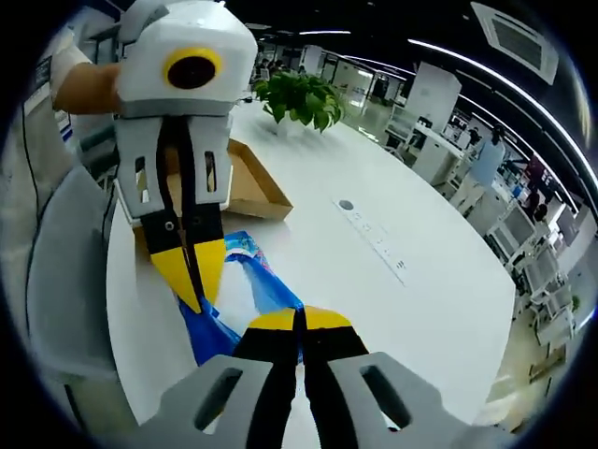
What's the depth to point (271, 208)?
Around 36.6 centimetres.

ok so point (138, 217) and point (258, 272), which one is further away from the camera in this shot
It would be point (258, 272).

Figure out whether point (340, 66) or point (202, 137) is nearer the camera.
Point (202, 137) is nearer.

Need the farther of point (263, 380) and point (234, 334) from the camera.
That would be point (234, 334).

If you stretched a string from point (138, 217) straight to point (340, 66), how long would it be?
723.9 centimetres or so.

